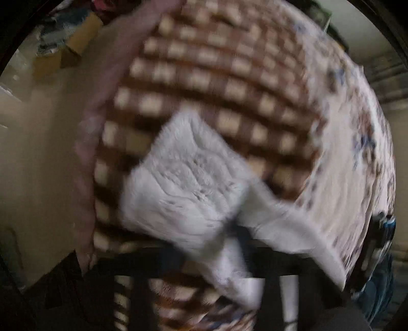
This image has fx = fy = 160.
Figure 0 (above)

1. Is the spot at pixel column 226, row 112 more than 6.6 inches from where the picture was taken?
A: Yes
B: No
B
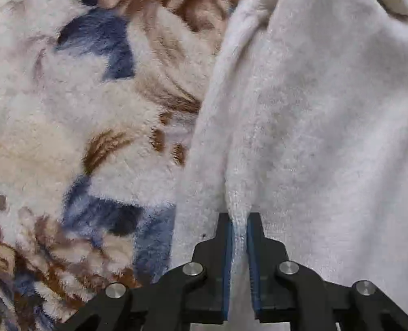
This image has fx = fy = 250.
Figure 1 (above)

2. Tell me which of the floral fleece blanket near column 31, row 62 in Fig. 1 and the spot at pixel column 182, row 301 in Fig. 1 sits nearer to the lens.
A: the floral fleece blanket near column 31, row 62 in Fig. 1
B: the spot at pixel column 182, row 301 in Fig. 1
B
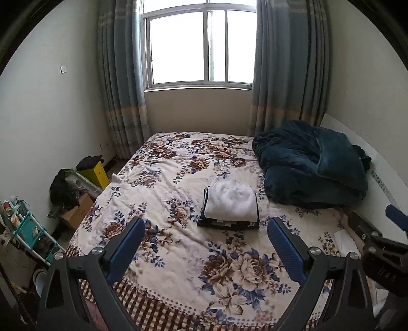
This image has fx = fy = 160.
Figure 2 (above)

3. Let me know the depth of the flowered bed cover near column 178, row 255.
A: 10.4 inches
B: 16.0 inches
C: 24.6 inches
C
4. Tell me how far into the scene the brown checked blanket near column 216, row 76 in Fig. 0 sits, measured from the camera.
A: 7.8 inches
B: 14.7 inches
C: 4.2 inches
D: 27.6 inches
C
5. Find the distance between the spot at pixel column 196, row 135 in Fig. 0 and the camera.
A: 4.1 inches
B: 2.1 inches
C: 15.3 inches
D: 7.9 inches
A
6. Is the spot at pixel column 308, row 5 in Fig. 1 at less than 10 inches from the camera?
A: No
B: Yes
B
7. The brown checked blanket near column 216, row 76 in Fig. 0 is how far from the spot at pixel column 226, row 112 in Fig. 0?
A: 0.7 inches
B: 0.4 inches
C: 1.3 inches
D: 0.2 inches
C
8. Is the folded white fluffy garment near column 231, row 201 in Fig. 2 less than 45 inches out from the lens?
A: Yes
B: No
A
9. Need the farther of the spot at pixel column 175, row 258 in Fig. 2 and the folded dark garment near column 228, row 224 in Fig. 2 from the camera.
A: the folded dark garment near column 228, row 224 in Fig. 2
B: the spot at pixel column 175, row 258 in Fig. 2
A
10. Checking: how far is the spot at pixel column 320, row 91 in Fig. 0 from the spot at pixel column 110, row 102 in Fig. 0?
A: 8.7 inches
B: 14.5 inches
A
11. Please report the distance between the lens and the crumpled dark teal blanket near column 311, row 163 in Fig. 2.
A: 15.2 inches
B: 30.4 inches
B
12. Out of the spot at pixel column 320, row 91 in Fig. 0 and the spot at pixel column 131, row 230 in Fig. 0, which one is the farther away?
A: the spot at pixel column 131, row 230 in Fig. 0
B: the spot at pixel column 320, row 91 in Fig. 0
B
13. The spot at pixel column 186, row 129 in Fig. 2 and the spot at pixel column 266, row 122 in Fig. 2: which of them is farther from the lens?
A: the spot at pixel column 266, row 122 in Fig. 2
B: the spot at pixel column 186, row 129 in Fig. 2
B
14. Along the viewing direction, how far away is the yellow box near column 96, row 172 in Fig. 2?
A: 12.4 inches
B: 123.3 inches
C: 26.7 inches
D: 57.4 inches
D
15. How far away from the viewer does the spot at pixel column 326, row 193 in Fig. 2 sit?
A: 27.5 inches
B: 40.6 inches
A
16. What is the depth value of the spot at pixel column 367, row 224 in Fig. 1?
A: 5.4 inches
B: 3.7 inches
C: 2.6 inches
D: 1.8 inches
A
